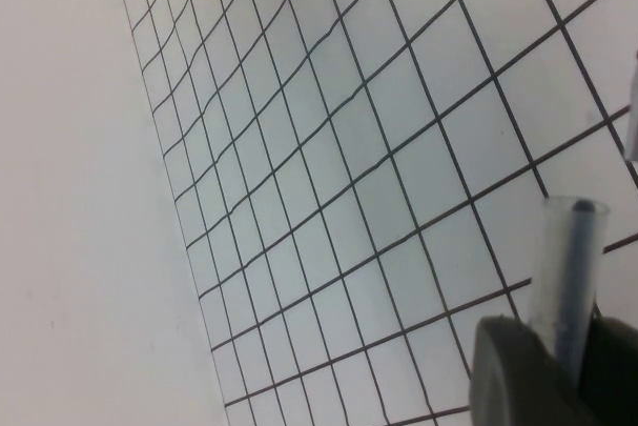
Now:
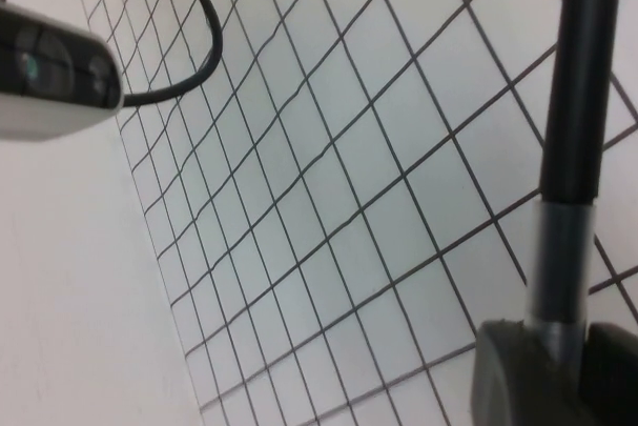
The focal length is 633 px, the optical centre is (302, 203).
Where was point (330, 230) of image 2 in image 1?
[356, 175]
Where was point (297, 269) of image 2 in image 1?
[319, 214]
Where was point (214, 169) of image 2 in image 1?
[238, 112]
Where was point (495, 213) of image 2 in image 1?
[534, 158]
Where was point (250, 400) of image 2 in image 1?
[263, 341]
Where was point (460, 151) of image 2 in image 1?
[501, 94]
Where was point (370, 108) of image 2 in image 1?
[407, 49]
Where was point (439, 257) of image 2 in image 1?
[470, 203]
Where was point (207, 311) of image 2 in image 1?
[223, 255]
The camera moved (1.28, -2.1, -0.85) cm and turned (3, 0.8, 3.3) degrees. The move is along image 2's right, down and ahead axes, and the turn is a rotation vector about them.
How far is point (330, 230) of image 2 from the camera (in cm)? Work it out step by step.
Match in image 1: (356, 175)
Lens distortion: small
Without the rotation = (356, 175) rotated by (-3, -0.8, -3.3) degrees = (346, 205)
Parallax in y = 205 - 230 = -25 px
Pixels from centre = 205 - 203 = 2 px
Depth = (focal length * move down - pixels from centre * move ahead) / parallax = (633 * (-2.1) - 2 * (-0.85)) / (-25) = (-1329.3 - (-1.7)) / (-25) = -1327.6 / (-25) = 53.1 cm
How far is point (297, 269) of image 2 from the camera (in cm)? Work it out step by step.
Match in image 1: (319, 214)
Lens distortion: small
Without the rotation = (319, 214) rotated by (-3, -0.8, -3.3) degrees = (312, 246)
Parallax in y = 246 - 269 = -23 px
Pixels from centre = 246 - 203 = 43 px
Depth = (focal length * move down - pixels from centre * move ahead) / parallax = (633 * (-2.1) - 43 * (-0.85)) / (-23) = (-1329.3 - (-36.55)) / (-23) = -1292.75 / (-23) = 56.2 cm
